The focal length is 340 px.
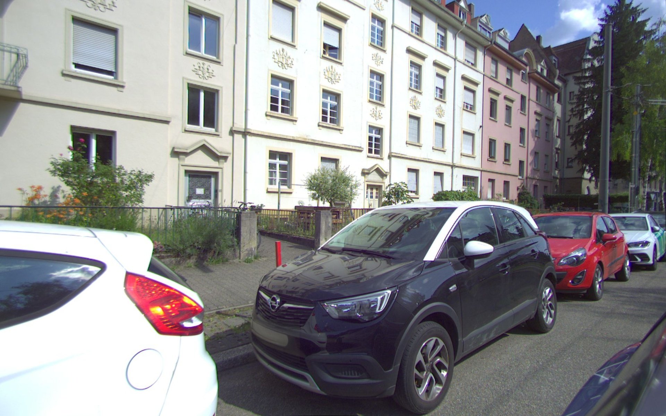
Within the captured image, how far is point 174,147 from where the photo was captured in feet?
40.3

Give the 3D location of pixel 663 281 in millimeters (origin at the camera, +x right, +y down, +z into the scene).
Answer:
(7000, 1554, 7197)

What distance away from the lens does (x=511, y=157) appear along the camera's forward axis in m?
30.3

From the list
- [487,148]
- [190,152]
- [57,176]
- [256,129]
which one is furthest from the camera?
[487,148]

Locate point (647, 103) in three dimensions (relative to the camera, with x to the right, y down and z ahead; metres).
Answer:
(21.38, -6.50, 23.05)

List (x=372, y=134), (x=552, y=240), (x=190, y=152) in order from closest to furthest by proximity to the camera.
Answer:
(x=552, y=240), (x=190, y=152), (x=372, y=134)

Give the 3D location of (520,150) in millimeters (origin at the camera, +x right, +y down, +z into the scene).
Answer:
(17742, -4723, 31842)

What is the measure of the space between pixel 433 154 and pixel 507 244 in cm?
2020

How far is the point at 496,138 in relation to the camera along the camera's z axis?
28.5 meters

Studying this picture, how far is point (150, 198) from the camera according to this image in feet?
39.2

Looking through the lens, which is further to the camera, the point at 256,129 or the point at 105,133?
the point at 256,129

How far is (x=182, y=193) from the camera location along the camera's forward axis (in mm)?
12725

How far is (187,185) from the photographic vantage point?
13.0 m

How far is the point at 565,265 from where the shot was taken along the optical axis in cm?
565

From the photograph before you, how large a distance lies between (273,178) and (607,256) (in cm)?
1236

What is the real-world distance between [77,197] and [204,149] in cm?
471

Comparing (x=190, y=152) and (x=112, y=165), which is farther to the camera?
(x=190, y=152)

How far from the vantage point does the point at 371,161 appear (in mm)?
19131

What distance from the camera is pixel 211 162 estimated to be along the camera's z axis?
527 inches

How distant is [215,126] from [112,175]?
481cm

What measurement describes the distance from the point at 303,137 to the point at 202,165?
4883mm

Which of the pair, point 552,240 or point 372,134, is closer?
point 552,240

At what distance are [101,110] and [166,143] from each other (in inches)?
82.9
